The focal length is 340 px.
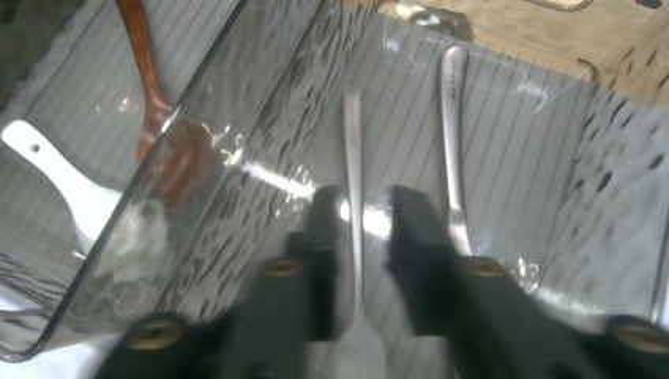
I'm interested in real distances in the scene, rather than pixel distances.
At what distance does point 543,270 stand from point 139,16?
0.981 ft

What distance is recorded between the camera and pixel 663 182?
129 mm

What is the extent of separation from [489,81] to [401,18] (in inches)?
2.84

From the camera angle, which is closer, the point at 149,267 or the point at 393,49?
the point at 149,267

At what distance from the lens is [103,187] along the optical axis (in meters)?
0.210

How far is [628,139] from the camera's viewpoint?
159 millimetres

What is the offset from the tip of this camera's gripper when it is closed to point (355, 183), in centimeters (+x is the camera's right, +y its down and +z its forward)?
(0.4, -1.0, 8.8)

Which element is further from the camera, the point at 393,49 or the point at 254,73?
the point at 393,49

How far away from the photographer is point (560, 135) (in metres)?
0.206

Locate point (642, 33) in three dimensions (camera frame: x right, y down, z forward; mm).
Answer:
(166, -84, 184)

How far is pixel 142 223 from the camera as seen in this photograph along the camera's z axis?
141 mm

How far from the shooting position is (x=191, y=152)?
15.5 centimetres

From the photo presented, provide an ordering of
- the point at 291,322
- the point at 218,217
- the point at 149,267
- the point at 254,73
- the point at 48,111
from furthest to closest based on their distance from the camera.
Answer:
the point at 48,111 → the point at 254,73 → the point at 149,267 → the point at 218,217 → the point at 291,322

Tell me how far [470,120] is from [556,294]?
0.106 metres

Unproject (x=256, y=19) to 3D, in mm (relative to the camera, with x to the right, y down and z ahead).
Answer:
(-37, -81, 162)

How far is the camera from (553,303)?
166mm

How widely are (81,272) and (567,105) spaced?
264mm

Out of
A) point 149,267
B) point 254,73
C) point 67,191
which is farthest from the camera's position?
point 67,191

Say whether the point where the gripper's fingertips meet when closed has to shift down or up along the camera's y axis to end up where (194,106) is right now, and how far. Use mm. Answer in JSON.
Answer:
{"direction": "up", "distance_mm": 42}

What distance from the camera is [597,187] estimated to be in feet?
0.550

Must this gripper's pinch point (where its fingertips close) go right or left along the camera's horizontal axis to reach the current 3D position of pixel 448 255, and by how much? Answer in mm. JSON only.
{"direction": "right", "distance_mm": 17}

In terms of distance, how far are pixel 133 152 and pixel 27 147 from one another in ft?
0.208

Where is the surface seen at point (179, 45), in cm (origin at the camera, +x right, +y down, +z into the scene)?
(-10.6, -9.9, 23.3)

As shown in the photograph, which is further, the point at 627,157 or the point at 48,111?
the point at 48,111

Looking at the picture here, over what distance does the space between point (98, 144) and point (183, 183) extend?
0.103 meters

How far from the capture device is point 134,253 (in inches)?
5.69

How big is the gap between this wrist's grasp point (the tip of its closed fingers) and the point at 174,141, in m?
0.084
